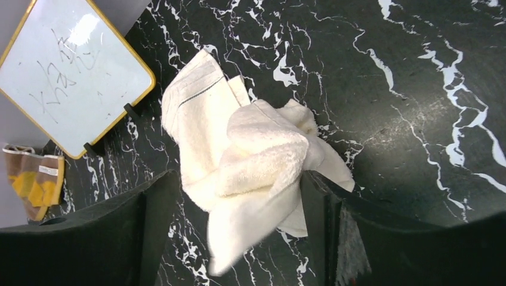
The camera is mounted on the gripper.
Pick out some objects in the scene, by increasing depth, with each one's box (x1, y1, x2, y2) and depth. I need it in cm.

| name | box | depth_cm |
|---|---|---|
| small whiteboard | [0, 0, 156, 158] | 43.7 |
| yellow brown cloth | [2, 145, 64, 221] | 64.5 |

